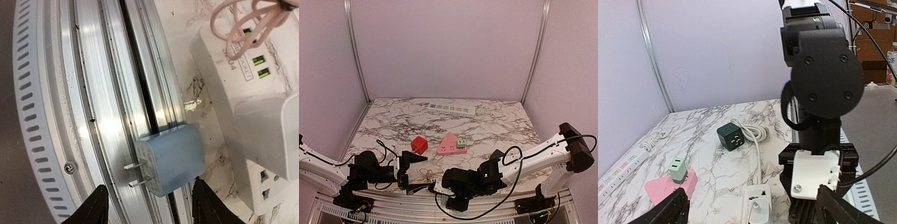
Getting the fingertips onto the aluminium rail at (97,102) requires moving 39 millimetres left, 38 millimetres up and 55 millimetres forward.
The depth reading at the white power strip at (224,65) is 90 millimetres.
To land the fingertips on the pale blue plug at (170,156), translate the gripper 15 millimetres right, 18 millimetres up and 15 millimetres forward.
